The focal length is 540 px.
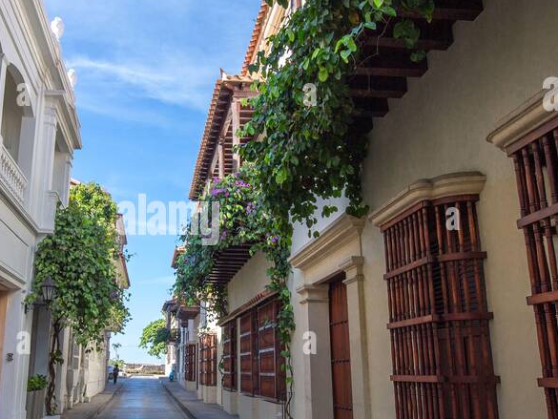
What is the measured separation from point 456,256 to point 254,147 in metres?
2.48

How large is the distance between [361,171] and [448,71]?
1.88m

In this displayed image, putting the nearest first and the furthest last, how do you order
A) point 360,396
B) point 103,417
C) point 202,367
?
point 360,396, point 103,417, point 202,367

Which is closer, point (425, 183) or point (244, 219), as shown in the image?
point (425, 183)

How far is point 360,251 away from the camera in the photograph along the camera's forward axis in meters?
6.73

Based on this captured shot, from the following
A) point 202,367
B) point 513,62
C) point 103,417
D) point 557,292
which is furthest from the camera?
point 202,367

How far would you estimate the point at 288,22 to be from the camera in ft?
15.6

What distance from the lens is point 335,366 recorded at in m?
8.11

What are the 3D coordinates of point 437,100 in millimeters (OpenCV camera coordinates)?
(1346, -941, 5381)

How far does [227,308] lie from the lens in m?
16.6

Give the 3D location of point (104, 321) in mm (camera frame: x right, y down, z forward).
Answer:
(-4387, 2807, 12739)

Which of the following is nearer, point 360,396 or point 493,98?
point 493,98

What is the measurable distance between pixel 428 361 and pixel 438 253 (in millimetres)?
877

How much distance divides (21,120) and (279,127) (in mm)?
7824

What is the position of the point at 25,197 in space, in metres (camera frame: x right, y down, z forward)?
(-5.15, -0.26, 10.21)

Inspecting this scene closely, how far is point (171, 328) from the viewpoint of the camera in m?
43.0

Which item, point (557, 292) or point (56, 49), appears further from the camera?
point (56, 49)

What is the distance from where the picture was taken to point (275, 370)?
10.6 m

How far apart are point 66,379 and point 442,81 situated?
1376 cm

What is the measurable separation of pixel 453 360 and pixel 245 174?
5675mm

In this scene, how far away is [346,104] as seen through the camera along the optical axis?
5.29 meters

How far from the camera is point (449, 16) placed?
4829 millimetres

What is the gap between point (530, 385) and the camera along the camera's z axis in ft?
12.9
